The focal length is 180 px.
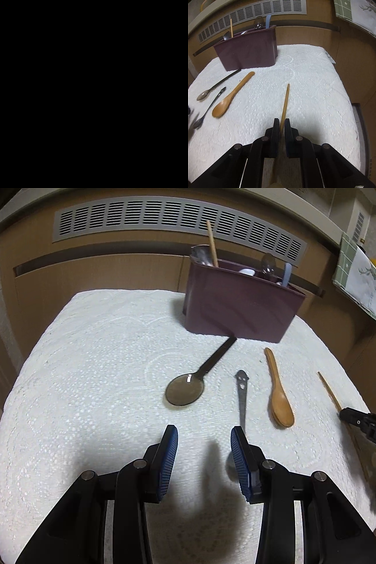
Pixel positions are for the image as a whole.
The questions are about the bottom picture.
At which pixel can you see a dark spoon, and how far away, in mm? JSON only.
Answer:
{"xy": [185, 389], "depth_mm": 169}

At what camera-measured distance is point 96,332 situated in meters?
0.23

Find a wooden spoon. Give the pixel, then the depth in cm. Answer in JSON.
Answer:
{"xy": [281, 402], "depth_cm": 18.0}

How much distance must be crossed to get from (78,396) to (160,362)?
0.10 meters

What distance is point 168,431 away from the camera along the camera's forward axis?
4.26 inches

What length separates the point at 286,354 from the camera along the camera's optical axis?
27.2 centimetres

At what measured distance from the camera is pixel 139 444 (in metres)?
0.14

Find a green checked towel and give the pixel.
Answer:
(362, 277)

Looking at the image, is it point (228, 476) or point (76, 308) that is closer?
point (228, 476)

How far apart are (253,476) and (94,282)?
0.43 metres

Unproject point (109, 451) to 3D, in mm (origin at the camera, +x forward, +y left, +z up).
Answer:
(127, 66, -61)

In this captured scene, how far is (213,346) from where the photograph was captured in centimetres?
24.5

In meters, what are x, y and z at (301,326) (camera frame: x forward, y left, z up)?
(0.379, -0.289, 0.132)

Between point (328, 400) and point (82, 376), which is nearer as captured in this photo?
point (82, 376)

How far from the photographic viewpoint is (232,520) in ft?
0.33

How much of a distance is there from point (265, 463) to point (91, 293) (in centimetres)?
41.1

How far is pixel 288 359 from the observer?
0.858 ft

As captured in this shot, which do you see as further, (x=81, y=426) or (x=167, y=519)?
(x=81, y=426)

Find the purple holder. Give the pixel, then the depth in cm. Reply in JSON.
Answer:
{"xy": [240, 312], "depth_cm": 24.0}

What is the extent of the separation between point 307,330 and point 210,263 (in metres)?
0.31

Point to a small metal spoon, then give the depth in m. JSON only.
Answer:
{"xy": [242, 390], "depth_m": 0.195}

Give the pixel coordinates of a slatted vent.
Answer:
(173, 217)

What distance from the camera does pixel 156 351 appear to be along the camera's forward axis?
21.8cm
